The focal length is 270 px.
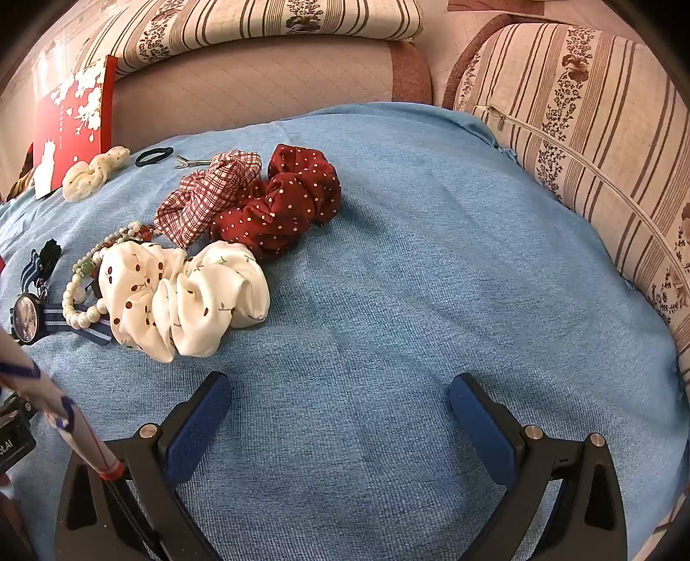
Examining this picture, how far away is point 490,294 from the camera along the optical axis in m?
0.136

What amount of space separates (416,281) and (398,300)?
0.69 inches

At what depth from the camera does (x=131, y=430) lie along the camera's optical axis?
3.21 inches

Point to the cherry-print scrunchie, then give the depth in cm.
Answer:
(186, 298), 9.2 cm

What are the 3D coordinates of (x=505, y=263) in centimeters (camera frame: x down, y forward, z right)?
(-2.4, 15.4, 11.2)

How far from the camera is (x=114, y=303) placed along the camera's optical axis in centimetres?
8.7

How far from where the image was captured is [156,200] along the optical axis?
7.48 inches

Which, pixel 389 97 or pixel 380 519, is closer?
pixel 380 519

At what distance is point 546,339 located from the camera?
11.8 centimetres

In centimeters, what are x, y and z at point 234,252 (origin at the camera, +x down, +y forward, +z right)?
(-2.2, 11.7, -5.0)

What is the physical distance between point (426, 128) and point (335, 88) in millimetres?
187

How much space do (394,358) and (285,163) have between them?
127 mm

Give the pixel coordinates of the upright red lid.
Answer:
(73, 125)

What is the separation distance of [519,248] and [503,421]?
0.152 meters

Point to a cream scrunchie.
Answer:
(93, 173)

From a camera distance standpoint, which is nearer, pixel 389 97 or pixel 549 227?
pixel 549 227

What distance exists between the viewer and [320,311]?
0.126m

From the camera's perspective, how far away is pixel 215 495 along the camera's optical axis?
0.072 meters

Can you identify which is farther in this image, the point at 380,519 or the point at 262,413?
the point at 262,413

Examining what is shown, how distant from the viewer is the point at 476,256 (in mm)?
156

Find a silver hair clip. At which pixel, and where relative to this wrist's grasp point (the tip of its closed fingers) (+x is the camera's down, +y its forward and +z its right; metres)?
(190, 162), offset (-0.190, 0.107, -0.172)

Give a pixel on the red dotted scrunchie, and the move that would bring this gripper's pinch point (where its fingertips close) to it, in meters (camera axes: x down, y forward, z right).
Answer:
(285, 203), offset (-0.082, -0.010, -0.028)

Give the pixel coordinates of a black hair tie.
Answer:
(154, 156)
